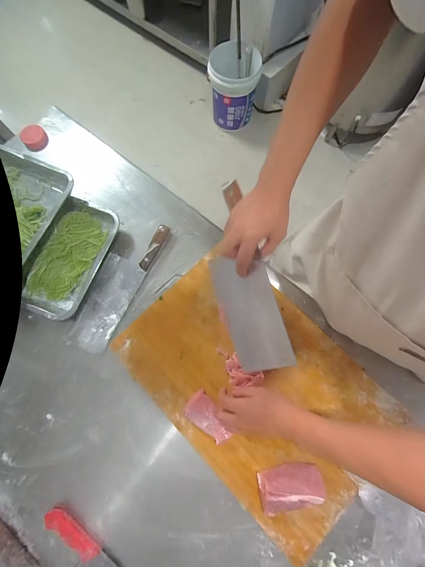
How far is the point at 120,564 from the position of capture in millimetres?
485

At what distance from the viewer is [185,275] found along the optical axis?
59.6 cm

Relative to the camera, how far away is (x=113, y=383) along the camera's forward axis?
576 mm

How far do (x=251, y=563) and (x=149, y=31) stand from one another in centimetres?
313.5

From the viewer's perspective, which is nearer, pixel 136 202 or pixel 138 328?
pixel 138 328

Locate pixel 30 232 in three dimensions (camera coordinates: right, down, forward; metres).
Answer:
(-0.440, -0.123, 0.596)

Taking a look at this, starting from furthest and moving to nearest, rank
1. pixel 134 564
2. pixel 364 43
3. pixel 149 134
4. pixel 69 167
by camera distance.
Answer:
pixel 149 134 → pixel 69 167 → pixel 134 564 → pixel 364 43

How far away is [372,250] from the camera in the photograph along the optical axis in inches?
12.45

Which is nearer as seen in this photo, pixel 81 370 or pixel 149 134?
pixel 81 370

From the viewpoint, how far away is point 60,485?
521 millimetres

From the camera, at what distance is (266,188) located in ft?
1.289

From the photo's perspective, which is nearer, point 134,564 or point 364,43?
point 364,43

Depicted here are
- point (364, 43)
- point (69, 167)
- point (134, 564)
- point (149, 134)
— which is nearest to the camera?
point (364, 43)

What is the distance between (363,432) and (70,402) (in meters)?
0.581

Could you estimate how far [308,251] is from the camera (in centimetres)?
57.5

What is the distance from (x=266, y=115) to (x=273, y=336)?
1.881m

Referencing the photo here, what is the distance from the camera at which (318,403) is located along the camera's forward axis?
529 mm

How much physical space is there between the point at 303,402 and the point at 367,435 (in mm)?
198

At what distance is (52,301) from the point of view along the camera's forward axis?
2.008ft

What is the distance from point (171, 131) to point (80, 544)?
6.435 feet

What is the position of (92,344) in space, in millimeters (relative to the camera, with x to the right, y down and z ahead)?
(-282, 144, 579)

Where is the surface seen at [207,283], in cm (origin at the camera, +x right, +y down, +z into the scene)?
(-1.2, 0.0, 59.1)

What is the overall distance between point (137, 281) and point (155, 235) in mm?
122
